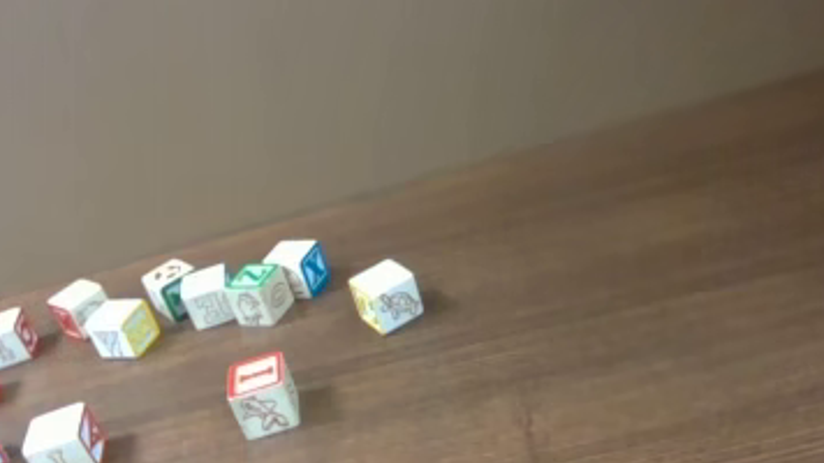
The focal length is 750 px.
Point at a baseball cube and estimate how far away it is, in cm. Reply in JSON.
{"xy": [63, 450], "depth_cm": 39.4}
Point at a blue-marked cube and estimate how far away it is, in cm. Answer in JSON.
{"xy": [295, 255], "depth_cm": 50.7}
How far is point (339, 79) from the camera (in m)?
0.587
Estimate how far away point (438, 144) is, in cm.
62.2
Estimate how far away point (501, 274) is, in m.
0.477
